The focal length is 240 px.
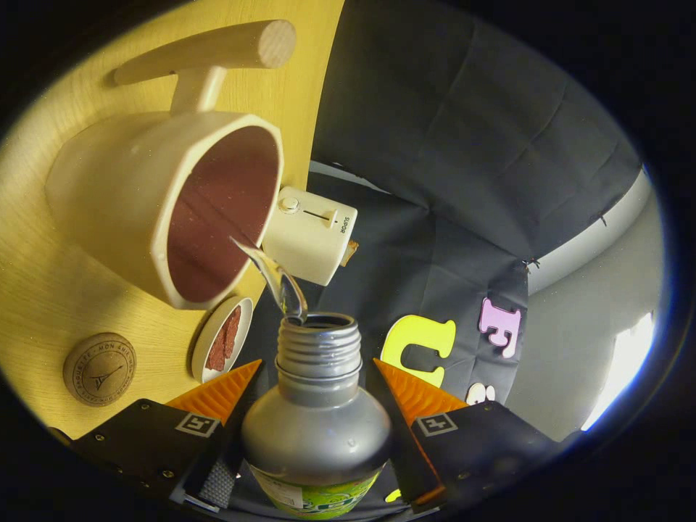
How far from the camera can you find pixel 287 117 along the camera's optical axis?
0.329m

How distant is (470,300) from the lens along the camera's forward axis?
94.5 cm

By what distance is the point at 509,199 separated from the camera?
952 mm

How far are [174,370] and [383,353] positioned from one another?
62.3 centimetres

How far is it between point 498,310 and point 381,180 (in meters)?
0.917

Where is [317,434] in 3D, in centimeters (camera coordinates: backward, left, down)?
(-6.1, 0.8, 7.0)

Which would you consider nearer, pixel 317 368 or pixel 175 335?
pixel 317 368

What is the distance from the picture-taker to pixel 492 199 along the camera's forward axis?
3.233ft

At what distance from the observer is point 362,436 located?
0.065 m

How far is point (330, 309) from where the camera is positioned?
0.723 meters

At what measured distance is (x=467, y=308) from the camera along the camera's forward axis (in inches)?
36.26

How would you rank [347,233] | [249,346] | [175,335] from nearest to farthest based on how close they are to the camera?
[175,335]
[347,233]
[249,346]

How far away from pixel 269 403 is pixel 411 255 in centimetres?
91.0

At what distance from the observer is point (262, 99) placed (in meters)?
0.220

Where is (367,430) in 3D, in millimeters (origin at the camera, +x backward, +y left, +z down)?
(-68, -11, 73)

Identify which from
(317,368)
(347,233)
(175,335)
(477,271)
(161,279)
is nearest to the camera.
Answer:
(161,279)

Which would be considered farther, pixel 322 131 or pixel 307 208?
pixel 322 131

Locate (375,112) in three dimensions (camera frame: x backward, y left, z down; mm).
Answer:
(-773, -137, -679)

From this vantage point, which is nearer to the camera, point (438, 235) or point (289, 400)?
point (289, 400)

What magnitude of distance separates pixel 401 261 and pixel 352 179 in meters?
0.502

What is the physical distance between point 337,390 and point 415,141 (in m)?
1.046

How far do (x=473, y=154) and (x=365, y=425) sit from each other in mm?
1118

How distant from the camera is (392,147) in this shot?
0.899 m
